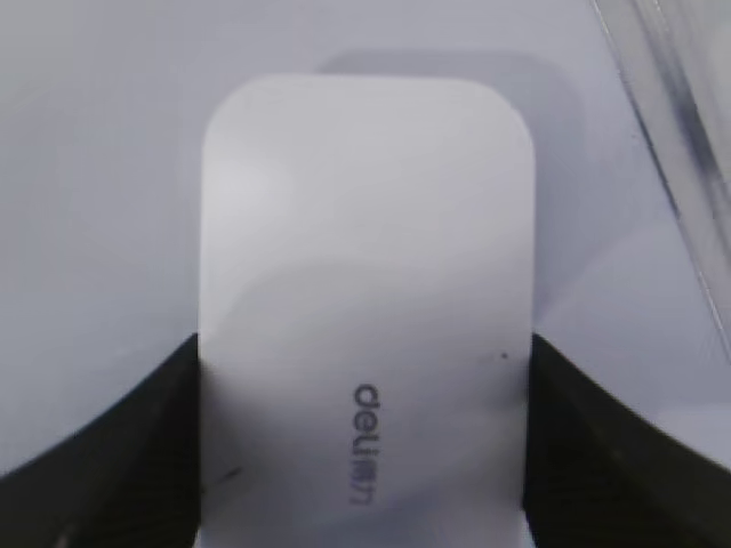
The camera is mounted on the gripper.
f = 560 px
Of the eraser located at x=366, y=309 and the spot at x=431, y=77, the one with the larger depth is the spot at x=431, y=77.
Of the spot at x=30, y=40 and the spot at x=556, y=383, the one with the larger depth is the spot at x=30, y=40.
Of the spot at x=578, y=528 and the spot at x=596, y=133, the one with the larger depth is the spot at x=596, y=133.
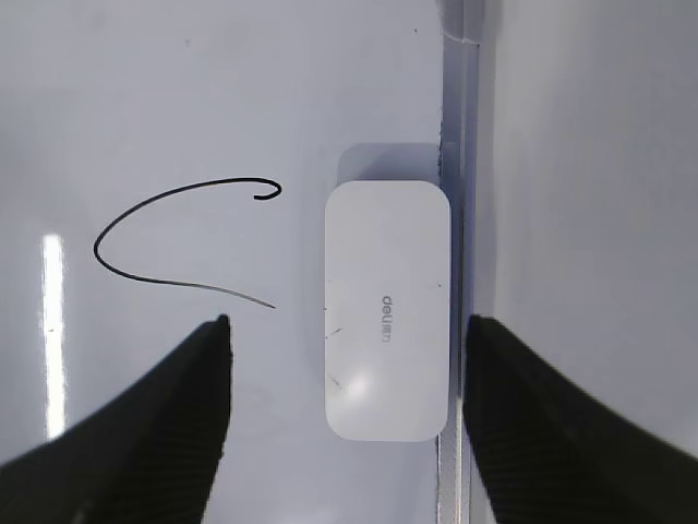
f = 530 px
Of the spot at x=132, y=390 and the eraser located at x=387, y=309, the one with the larger depth is the eraser located at x=387, y=309.
